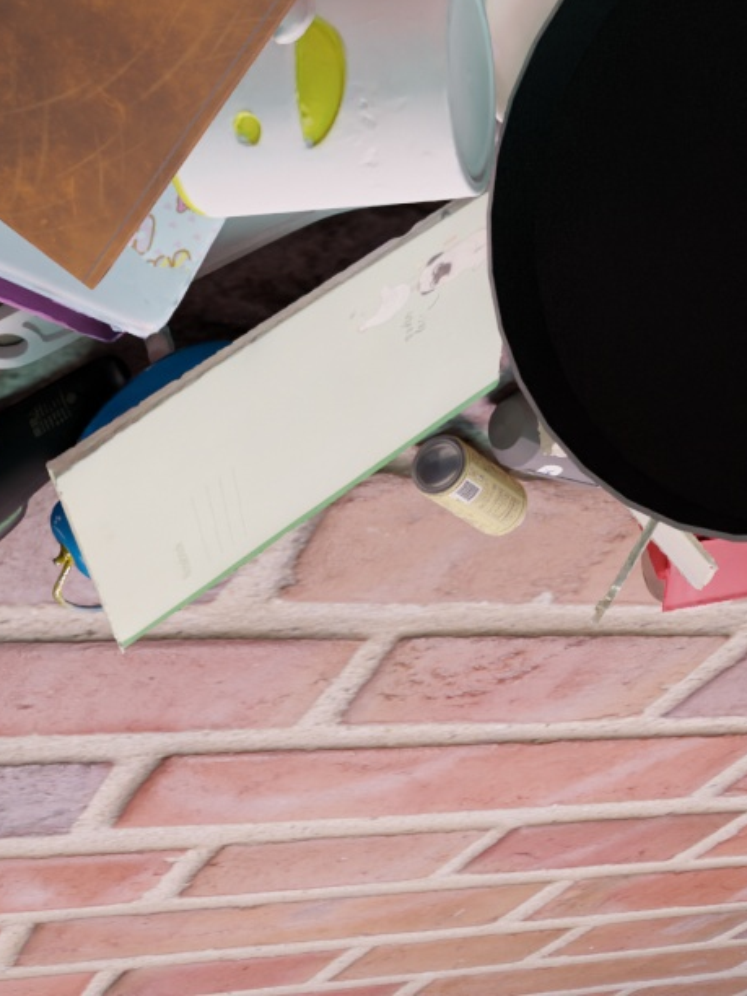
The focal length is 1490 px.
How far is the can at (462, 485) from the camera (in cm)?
88.4
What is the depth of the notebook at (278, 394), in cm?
71.1
